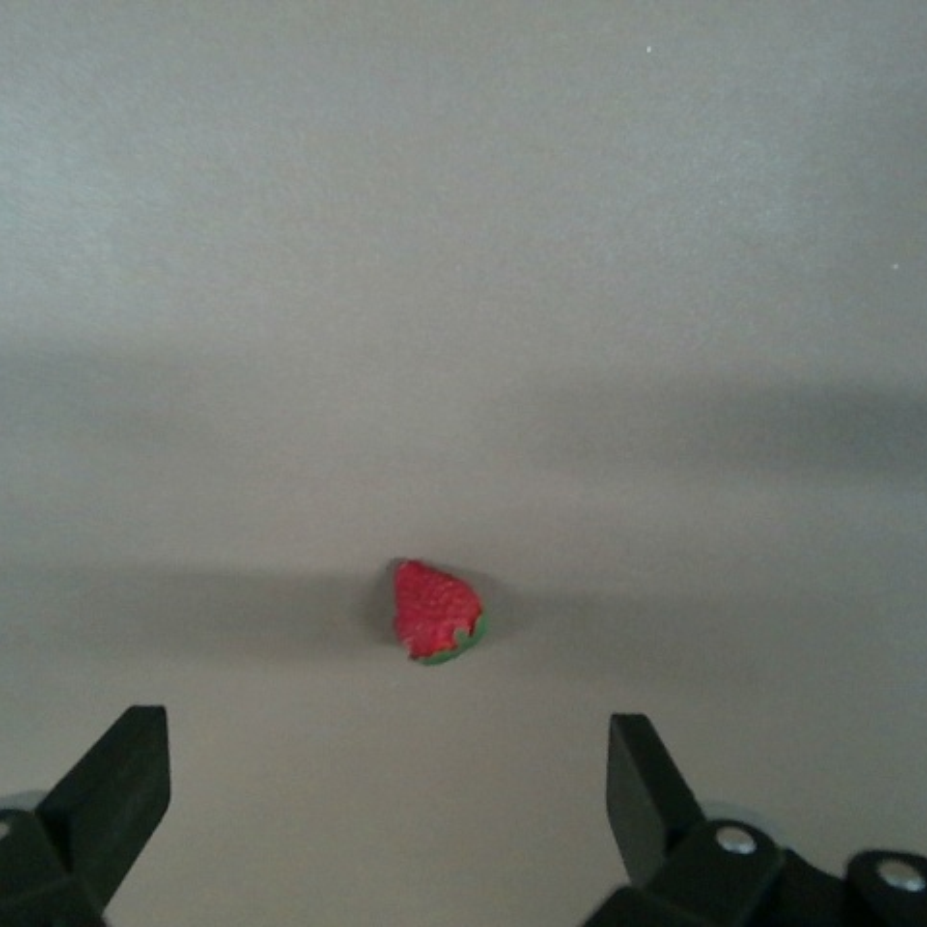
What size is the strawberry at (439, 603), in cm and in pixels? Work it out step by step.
Real size ≈ 3.1 cm
Endpoints: (439, 570), (439, 661)
Apparent size = 661 - 570 = 91 px
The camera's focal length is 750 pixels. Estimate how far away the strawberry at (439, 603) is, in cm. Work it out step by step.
Depth = focal length × real size / apparent size = 750 × 3.1 / 91 = 25.5 cm
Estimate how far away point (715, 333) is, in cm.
24.8
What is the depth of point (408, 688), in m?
0.28
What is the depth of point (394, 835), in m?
0.29
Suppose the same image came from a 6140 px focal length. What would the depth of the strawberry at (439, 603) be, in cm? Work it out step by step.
Depth = focal length × real size / apparent size = 6140 × 3.1 / 91 = 209.2 cm
